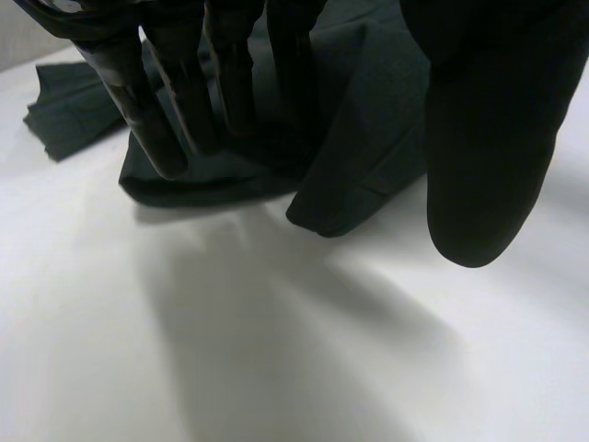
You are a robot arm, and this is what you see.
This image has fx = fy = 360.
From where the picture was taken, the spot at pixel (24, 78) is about 547 millimeters away.
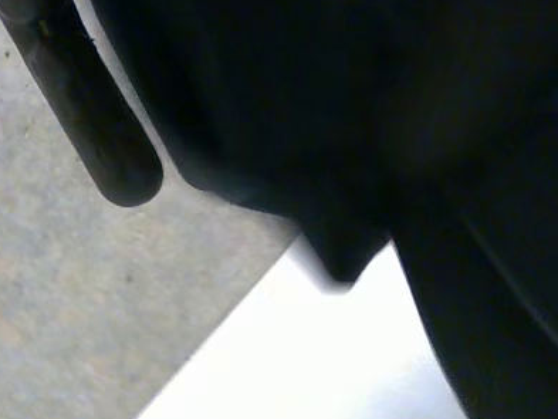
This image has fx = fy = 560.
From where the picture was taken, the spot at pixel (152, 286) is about 541 millimeters away.
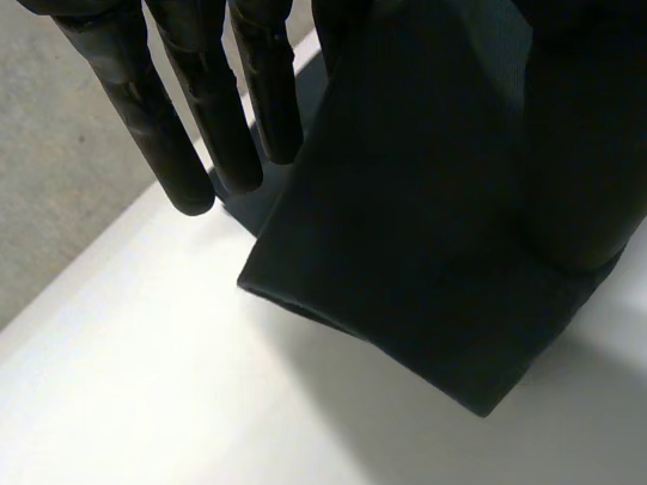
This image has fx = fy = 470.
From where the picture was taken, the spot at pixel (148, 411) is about 236 millimeters away.
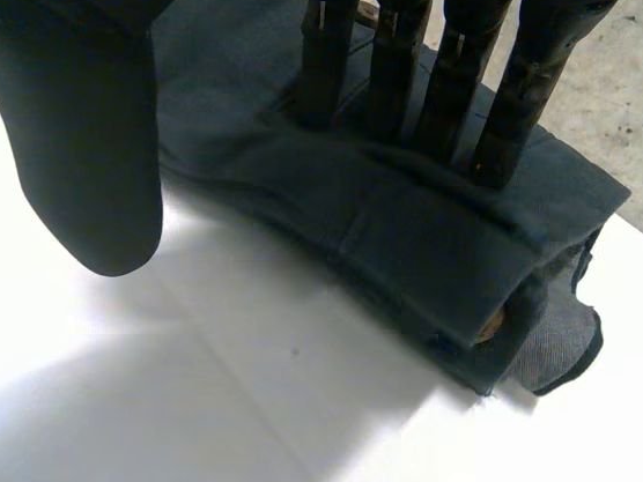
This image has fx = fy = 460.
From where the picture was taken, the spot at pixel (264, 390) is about 121 millimeters away.
